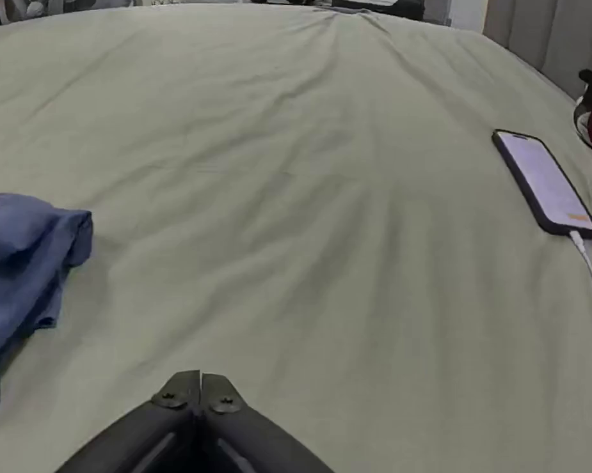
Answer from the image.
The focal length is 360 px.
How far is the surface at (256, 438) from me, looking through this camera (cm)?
The camera is 7.0 centimeters from the surface at (256, 438).
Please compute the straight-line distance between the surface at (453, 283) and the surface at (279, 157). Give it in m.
roughly 0.172 meters
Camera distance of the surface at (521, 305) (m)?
It's roughly 0.226 meters from the lens.
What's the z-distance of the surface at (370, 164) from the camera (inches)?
Depth: 12.5 inches.
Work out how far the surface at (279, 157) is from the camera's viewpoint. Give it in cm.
30.8 centimeters or so.
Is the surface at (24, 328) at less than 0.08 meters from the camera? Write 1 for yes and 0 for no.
0
